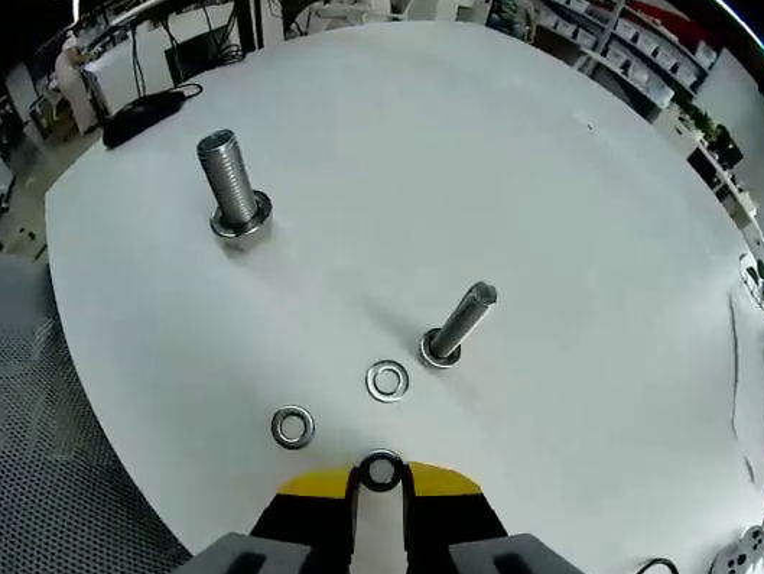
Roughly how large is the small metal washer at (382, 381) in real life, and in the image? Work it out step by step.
Actual span ≈ 2.0 cm
Edges: (366, 381), (409, 381)
Span in the image = 409 − 366 = 43 px
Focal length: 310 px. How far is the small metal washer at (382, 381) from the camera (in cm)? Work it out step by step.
Distance = focal length × actual span / span in the image = 310 × 2.0 / 43 = 14.4 cm
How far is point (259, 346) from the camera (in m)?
0.141
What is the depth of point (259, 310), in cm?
14.8
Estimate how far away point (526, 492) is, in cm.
12.1
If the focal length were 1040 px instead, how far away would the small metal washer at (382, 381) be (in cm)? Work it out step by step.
Distance = focal length × actual span / span in the image = 1040 × 2.0 / 43 = 48.4 cm
